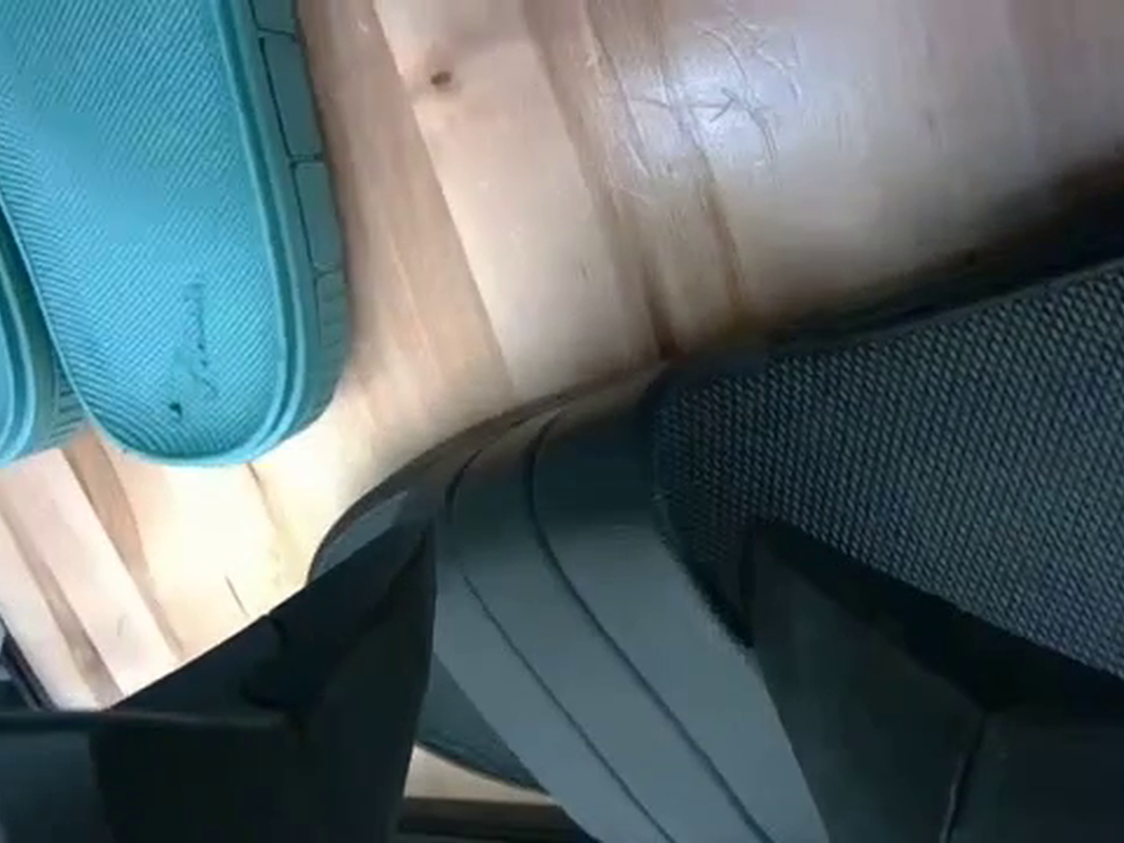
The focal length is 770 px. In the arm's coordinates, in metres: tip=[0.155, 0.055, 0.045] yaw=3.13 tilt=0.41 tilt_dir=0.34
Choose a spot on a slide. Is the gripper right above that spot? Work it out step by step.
Slide: pixel (586, 563)
Going straight down, the gripper lands at: (616, 529)
Offset right in the picture ≈ -0.005 m
Offset up in the picture ≈ -0.008 m
Picture right, in the arm's axes = (cos(yaw), sin(yaw)) = (cos(3.13), sin(3.13)) = (-1.000, 0.012)
Picture up, in the arm's axes = (-sin(yaw), cos(yaw)) = (-0.012, -1.000)
Move = offset right × picture right + offset up × picture up = -0.005 × (-1.000, 0.012) + (-0.008) × (-0.012, -1.000) = (0.005, 0.008) m
Goal = tip + move = (0.155, 0.055) + (0.005, 0.008) = (0.160, 0.063) m
Distance to move = √(0.005² + 0.008²) = 0.009 m
Lined up (within 0.02 m)? 0.009 < 0.02, so yes
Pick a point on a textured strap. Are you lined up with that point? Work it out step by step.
Textured strap: pixel (1008, 446)
Going straight down, the gripper lands at: (616, 529)
Offset right in the picture ≈ 0.050 m
Offset up in the picture ≈ 0.015 m
Picture right, in the arm's axes = (cos(yaw), sin(yaw)) = (cos(3.13), sin(3.13)) = (-1.000, 0.012)
Picture up, in the arm's axes = (-sin(yaw), cos(yaw)) = (-0.012, -1.000)
Move = offset right × picture right + offset up × picture up = 0.050 × (-1.000, 0.012) + 0.015 × (-0.012, -1.000) = (-0.050, -0.014) m
Goal = tip + move = (0.155, 0.055) + (-0.050, -0.014) = (0.105, 0.041) m
Distance to move = √((-0.050)² + (-0.014)²) = 0.052 m
Lined up (within 0.02 m)? 0.052 ≥ 0.02, so no
